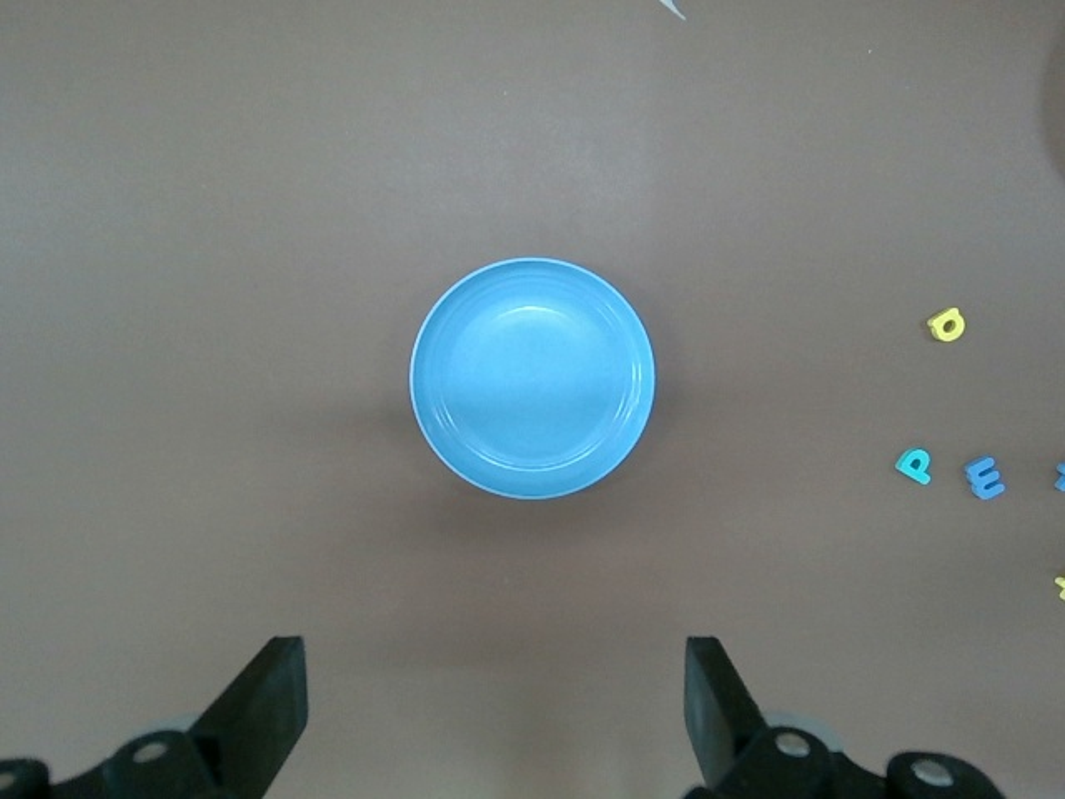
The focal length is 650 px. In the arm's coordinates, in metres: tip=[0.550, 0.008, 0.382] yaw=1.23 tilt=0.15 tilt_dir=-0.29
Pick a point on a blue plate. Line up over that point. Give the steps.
Blue plate: at (530, 362)
Spot straight below the gripper: (521, 373)
Offset right in the picture: about 0.007 m
Offset up in the picture: about 0.010 m
Picture right, in the arm's axes = (cos(yaw), sin(yaw)) = (cos(1.23), sin(1.23)) = (0.334, 0.942)
Picture up, in the arm's axes = (-sin(yaw), cos(yaw)) = (-0.942, 0.334)
Move = offset right * picture right + offset up * picture up = 0.007 * (0.334, 0.942) + 0.010 * (-0.942, 0.334) = (-0.007, 0.010) m
Target = tip + move = (0.550, 0.008) + (-0.007, 0.010) = (0.543, 0.018) m
Distance to move = sqrt((-0.007)^2 + 0.010^2) = 0.012 m
Lined up already (within 0.02 m)? 0.012 < 0.02, so yes
